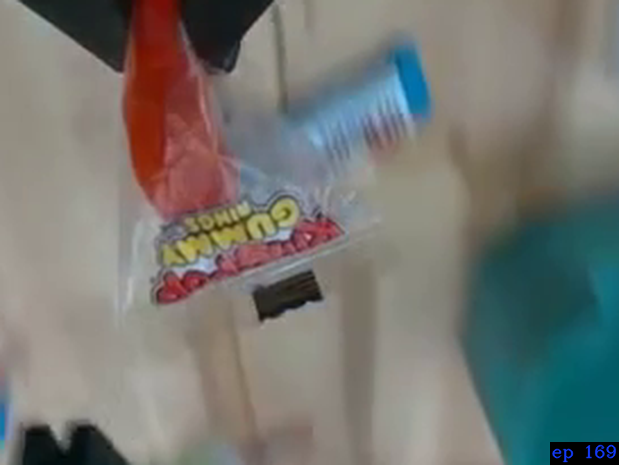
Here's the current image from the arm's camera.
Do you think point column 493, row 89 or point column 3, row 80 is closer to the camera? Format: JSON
{"result": "point column 3, row 80"}
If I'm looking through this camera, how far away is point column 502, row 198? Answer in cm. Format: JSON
{"result_cm": 37.5}
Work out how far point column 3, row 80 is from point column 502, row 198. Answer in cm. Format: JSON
{"result_cm": 24.2}
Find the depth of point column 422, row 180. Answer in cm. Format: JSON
{"result_cm": 35.0}
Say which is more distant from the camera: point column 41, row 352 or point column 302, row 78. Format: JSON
{"result": "point column 41, row 352"}
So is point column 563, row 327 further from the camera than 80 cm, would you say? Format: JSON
{"result": false}
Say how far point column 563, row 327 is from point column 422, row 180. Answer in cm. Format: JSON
{"result_cm": 8.8}
